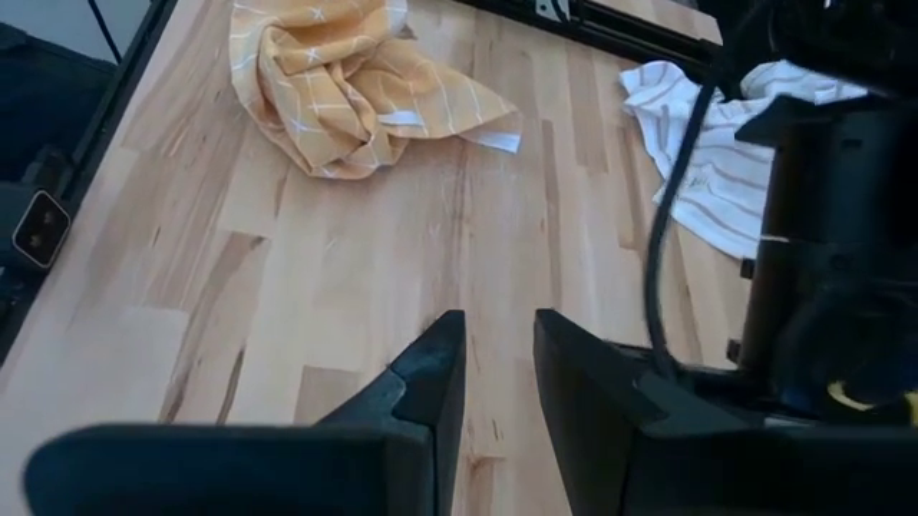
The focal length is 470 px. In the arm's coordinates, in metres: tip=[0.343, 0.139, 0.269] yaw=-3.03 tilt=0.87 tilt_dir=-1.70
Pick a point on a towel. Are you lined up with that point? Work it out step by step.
Towel: at (342, 92)
Spot straight below the gripper: (368, 448)
Gap right in the picture ≈ -0.056 m
Gap up in the picture ≈ 0.263 m
Picture right, in the arm's axes = (cos(yaw), sin(yaw)) = (cos(-3.03), sin(-3.03)) = (-0.994, -0.111)
Picture up, in the arm's axes = (-sin(yaw), cos(yaw)) = (0.111, -0.994)
Move = gap right * picture right + gap up * picture up = -0.056 * (-0.994, -0.111) + 0.263 * (0.111, -0.994) = (0.085, -0.255) m
New position = tip + move = (0.343, 0.139) + (0.085, -0.255) = (0.428, -0.116) m
Length of the move = sqrt(0.085^2 + (-0.255)^2) = 0.269 m
Lined up (within 0.02 m)? 0.269 >= 0.02, so no
